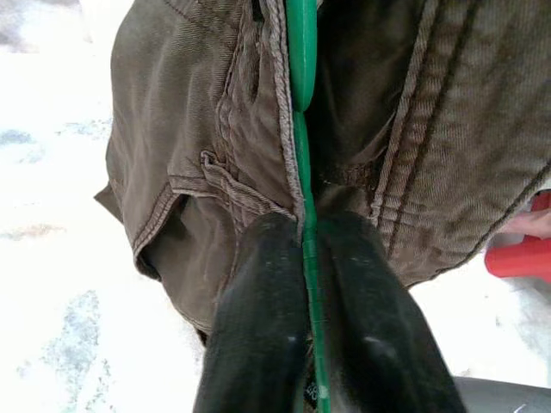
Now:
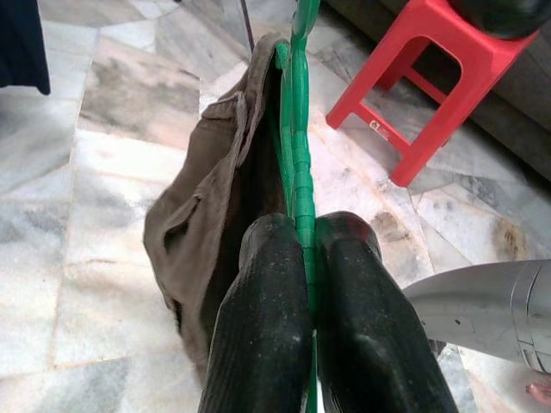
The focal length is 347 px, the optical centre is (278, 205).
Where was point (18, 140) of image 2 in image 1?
out of view
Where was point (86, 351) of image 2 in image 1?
[48, 294]
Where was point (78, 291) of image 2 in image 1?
[14, 241]
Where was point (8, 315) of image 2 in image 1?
out of view
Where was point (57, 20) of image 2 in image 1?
out of view
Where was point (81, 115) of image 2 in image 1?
out of view
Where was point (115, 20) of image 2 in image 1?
out of view
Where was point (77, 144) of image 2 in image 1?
out of view
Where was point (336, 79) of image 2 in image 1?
out of view
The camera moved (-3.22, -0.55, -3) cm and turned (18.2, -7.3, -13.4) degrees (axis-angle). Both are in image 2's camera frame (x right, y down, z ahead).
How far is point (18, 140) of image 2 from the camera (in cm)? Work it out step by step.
In image 1: out of view, so can't triangulate
Depth by eye ≈ 81.8 cm
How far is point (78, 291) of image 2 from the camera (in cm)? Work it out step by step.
In image 1: (14, 241)
Lens distortion: small
Without the rotation = (14, 241) rotated by (-18.2, 7.3, 13.4) degrees = (52, 293)
Shift in x = 52 - 78 = -26 px
Pixels from centre = 52 - 278 = -226 px
Depth = (focal length * move right - pixels from centre * move ahead) / shift = (347 * (-3.22) - (-226) * (-3)) / (-26) = (-1117.34 - 678) / (-26) = -1795.34 / (-26) = 69.1 cm
